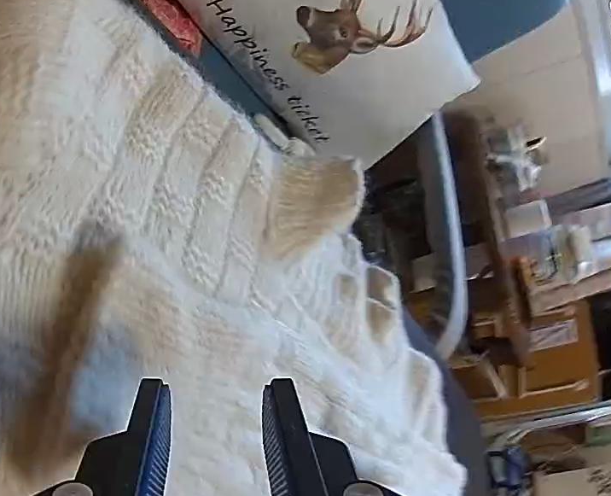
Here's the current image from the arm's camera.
The Euclidean distance from the surface at x=14, y=357 to the surface at x=545, y=150 measures 150.4 centimeters.
The Euclidean distance from the surface at x=199, y=213 to the surface at x=26, y=454 measures 10.7 centimeters.
The Euclidean distance from the surface at x=122, y=440 to the surface at x=561, y=77 measures 139.1 centimeters.
